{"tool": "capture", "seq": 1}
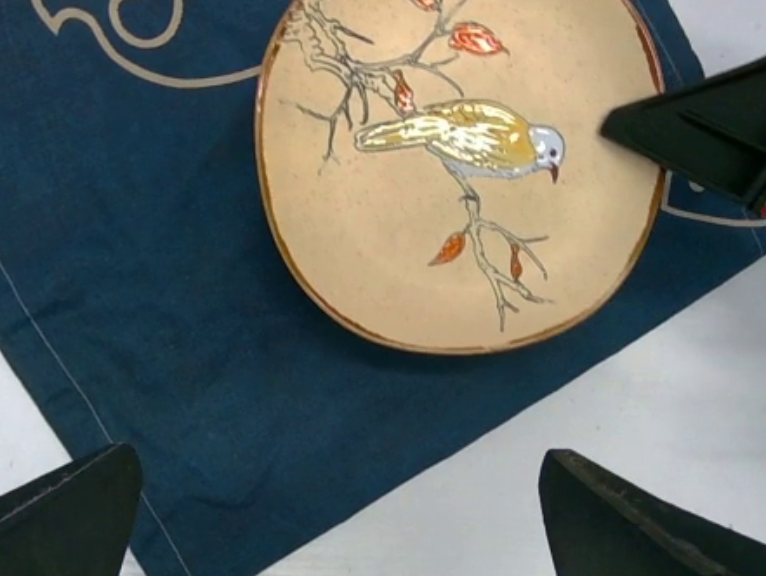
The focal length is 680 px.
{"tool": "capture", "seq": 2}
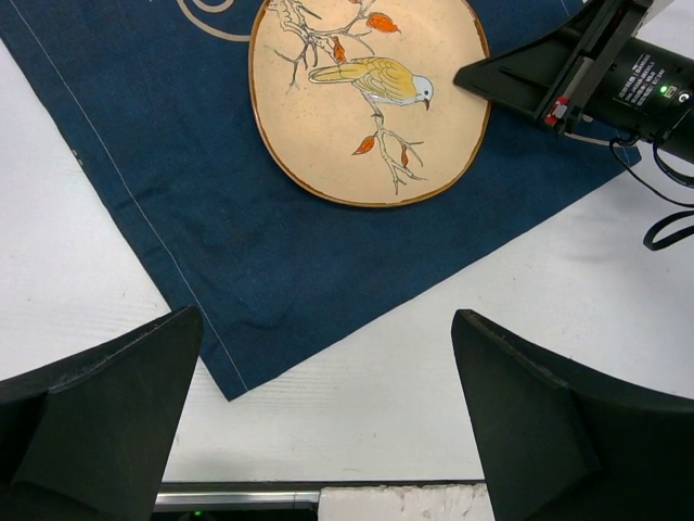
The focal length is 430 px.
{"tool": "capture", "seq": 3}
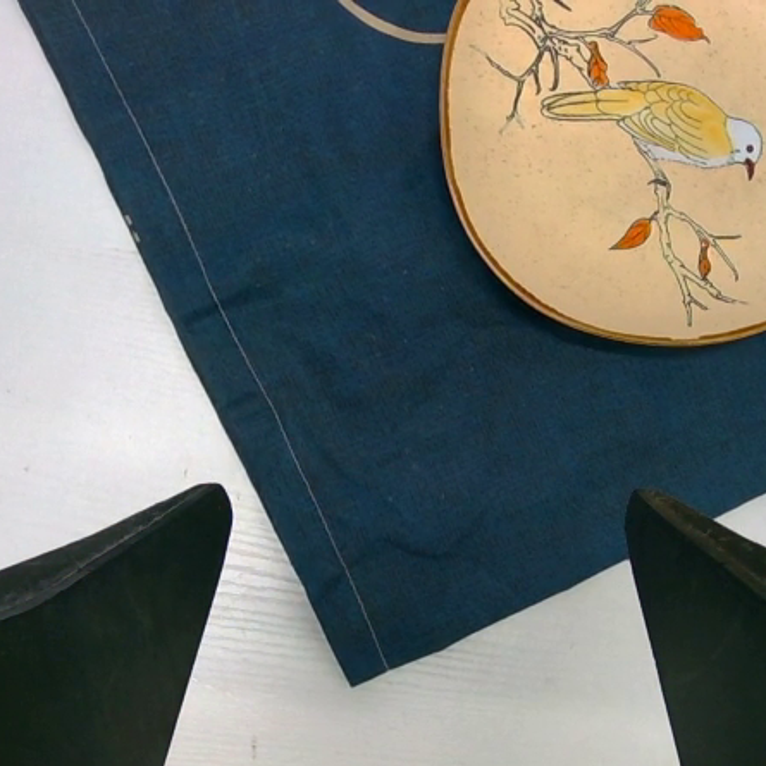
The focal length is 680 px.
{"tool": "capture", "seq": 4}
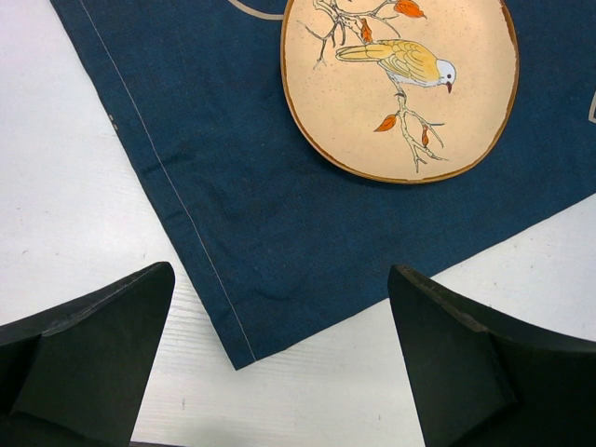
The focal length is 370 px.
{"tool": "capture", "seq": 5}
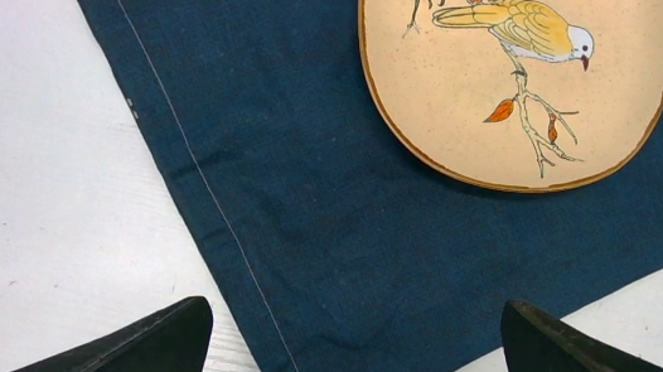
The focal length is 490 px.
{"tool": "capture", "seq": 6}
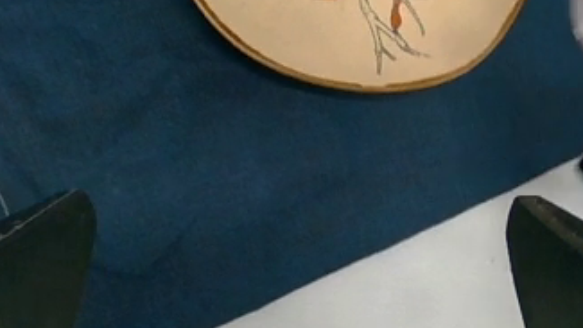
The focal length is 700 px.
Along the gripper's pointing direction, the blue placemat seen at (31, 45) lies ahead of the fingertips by 13.9 centimeters.
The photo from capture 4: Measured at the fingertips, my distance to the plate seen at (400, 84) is 22.6 centimeters.
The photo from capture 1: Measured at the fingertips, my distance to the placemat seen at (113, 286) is 25.0 centimeters.
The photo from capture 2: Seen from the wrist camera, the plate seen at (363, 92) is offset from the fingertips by 2.1 centimeters right.
